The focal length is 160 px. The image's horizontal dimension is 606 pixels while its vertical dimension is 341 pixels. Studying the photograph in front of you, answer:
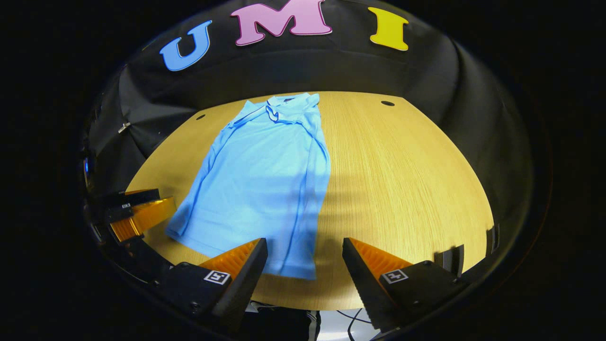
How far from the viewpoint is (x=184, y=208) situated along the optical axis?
0.665 ft

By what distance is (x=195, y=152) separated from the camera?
33.5 cm

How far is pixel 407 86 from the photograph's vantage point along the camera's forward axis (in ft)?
1.50

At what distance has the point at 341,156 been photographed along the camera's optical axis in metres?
0.26

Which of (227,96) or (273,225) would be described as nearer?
(273,225)

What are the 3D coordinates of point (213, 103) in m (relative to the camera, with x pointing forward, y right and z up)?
(0.615, -0.479, 0.423)

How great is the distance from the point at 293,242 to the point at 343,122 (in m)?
0.32

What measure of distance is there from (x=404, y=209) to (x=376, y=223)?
52 millimetres

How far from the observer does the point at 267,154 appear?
28.2 cm

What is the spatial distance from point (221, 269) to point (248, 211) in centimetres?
13.2

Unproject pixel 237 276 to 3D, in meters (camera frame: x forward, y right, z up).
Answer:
(0.070, -0.043, -0.075)

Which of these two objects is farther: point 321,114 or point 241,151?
point 321,114

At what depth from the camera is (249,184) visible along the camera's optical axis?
237 mm

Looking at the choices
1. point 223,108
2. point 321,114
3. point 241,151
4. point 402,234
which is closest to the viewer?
point 402,234

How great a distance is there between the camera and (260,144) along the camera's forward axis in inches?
12.19

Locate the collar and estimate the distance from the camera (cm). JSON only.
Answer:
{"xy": [283, 102], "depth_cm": 49.1}

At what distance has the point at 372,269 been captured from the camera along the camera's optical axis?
0.08 meters

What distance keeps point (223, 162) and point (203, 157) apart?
8.5 cm
